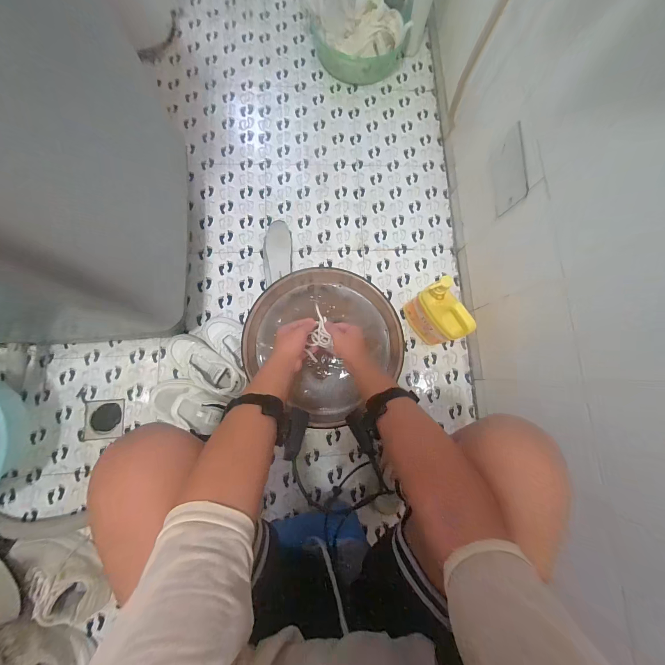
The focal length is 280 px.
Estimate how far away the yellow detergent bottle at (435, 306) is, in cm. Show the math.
Opposite edges: (430, 285), (460, 339)
Real span parallel to the image plane ≈ 16.3 cm
Apparent span = sqrt((460 - 430)^2 + (339 - 285)^2) = 62 px
Distance from the camera = focal length * real span / apparent span = 280 * 16.3 / 62 = 73.6 cm
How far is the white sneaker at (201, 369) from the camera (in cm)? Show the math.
Opposite edges: (170, 339), (239, 394)
Real span parallel to the image plane ≈ 23.7 cm
Apparent span = sqrt((239 - 170)^2 + (394 - 339)^2) = 88 px
Distance from the camera = focal length * real span / apparent span = 280 * 23.7 / 88 = 75.4 cm
